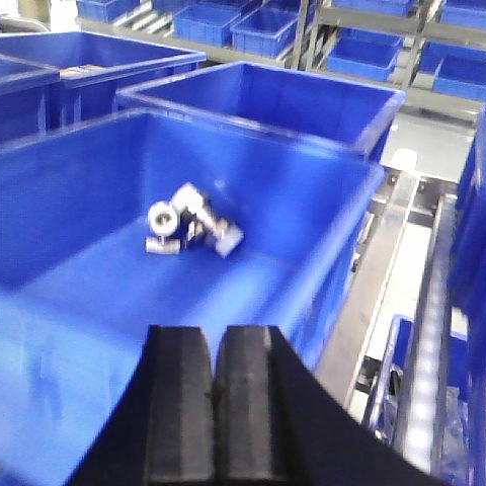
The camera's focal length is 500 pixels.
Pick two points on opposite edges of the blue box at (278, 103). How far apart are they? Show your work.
Real span ≈ 34.6 cm
Edge pixels: (163, 80), (389, 126)
Span in the image = sqrt((389 - 163)^2 + (126 - 80)^2) = 231 px
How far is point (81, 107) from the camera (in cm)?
76.1
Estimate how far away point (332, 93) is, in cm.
101.4
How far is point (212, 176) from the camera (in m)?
0.639
